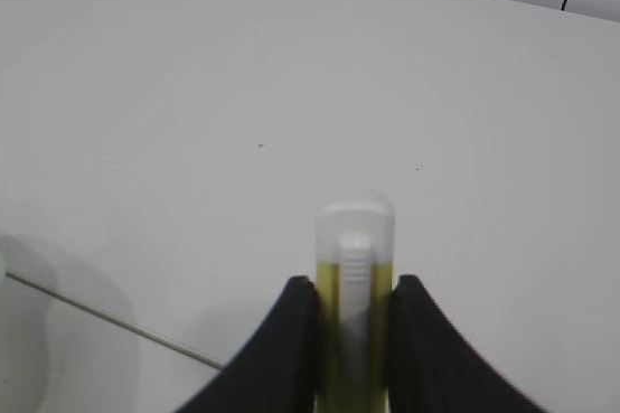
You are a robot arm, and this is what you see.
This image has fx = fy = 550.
Question: Relative to the gripper's current aim, how far over and up or down is the slim yellow-and-white plastic utility knife at <354, 265>, in mm? Answer in a sentence.
Answer: The lateral and vertical move bringing the gripper in line with the slim yellow-and-white plastic utility knife at <354, 265> is 1 mm to the right and 12 mm up.

